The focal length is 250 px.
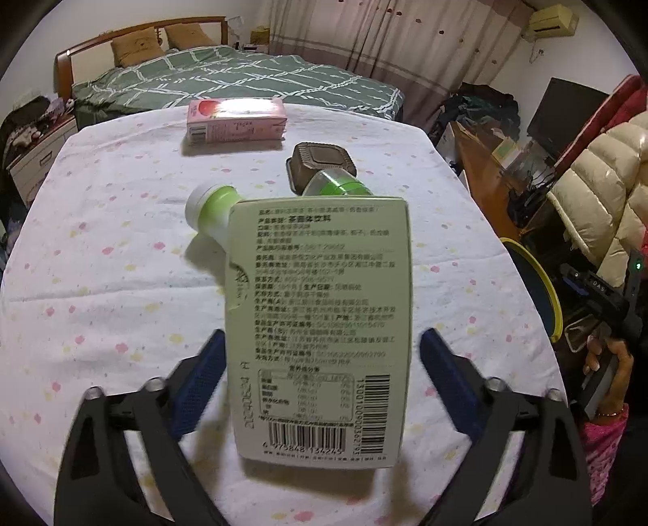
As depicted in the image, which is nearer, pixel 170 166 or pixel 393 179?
pixel 170 166

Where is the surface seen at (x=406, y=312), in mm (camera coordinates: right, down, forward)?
(29, 16, 81)

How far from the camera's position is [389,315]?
82 mm

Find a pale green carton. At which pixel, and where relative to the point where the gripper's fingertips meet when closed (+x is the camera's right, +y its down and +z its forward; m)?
(320,324), offset (0.000, -0.015, -0.047)

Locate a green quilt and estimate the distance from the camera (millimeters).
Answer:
[243, 81], 980 millimeters

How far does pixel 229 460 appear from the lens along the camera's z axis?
0.096 meters

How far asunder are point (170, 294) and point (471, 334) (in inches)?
9.24

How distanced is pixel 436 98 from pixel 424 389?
2.945m

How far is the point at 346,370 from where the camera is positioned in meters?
0.080

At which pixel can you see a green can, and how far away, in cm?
(338, 188), 16.8 cm

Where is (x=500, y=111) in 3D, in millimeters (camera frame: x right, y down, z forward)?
(1553, -1345, 1407)

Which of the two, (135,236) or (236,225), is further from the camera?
(135,236)

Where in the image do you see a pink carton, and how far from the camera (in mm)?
(237, 121), 237 mm

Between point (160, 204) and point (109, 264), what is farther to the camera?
point (160, 204)

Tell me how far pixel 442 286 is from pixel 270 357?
0.574 ft

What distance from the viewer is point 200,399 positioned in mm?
73

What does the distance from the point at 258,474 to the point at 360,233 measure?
0.131 meters

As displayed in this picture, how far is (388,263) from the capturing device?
0.084 m

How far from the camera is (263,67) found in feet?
4.149

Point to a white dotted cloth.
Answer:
[101,263]

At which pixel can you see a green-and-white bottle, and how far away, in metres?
[211, 208], 0.148 metres

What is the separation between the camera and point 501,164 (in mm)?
1230

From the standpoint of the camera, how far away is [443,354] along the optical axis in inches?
3.38
